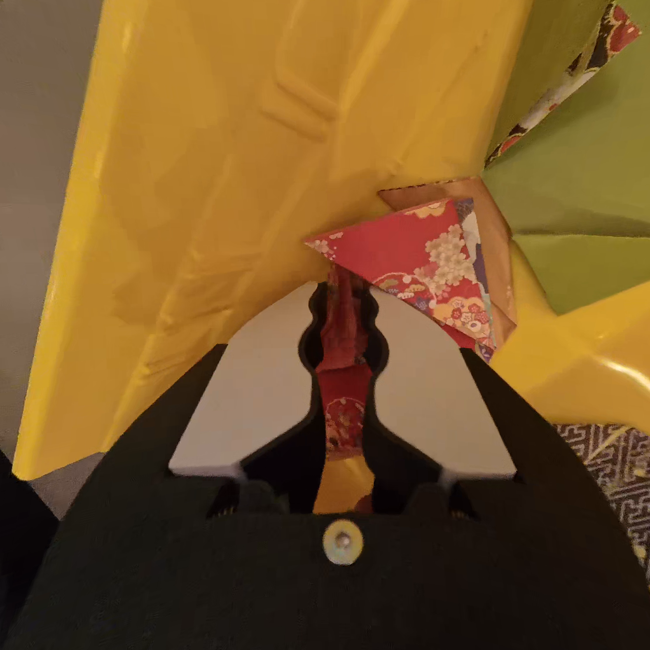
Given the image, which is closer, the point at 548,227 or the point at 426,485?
the point at 426,485

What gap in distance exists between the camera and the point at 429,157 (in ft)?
0.394

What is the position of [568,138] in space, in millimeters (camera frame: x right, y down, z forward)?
(78, -60, 99)

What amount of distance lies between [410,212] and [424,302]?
29 mm

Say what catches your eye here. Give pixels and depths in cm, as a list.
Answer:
- yellow bin (289,90): 6.6 cm
- red patterned paper (409,257): 10.6 cm

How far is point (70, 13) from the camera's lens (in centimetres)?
18.3

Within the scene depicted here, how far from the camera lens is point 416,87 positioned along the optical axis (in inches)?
3.70

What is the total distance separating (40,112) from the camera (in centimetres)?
21.7

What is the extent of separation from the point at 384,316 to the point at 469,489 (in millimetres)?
56

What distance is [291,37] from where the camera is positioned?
0.191ft

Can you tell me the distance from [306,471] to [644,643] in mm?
59

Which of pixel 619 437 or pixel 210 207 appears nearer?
pixel 210 207

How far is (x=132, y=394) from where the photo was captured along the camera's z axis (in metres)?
0.111

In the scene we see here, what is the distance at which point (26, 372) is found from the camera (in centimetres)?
32.8

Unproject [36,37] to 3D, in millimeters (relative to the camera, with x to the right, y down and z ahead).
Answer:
(-169, -170, 200)

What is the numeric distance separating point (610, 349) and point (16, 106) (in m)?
0.358

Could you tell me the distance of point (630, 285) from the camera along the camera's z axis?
0.335ft
